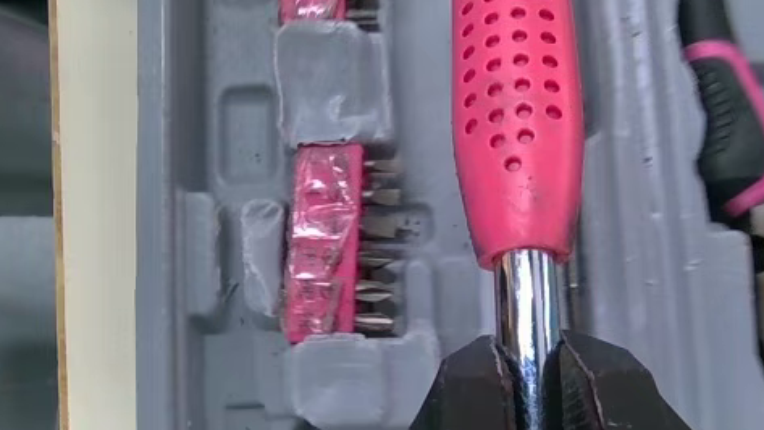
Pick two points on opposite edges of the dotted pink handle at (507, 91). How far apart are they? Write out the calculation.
Actual span ≈ 2.2 cm
Endpoints: (453, 91), (579, 91)
Span in pixels = 579 - 453 = 126 px
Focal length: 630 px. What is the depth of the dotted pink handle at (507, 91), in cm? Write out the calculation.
Depth = focal length * actual span / span in pixels = 630 * 2.2 / 126 = 11.0 cm
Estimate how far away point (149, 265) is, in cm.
14.6
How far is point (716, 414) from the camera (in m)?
0.145
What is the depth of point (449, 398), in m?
0.075
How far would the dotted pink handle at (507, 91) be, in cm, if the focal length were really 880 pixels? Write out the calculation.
Depth = focal length * actual span / span in pixels = 880 * 2.2 / 126 = 15.4 cm
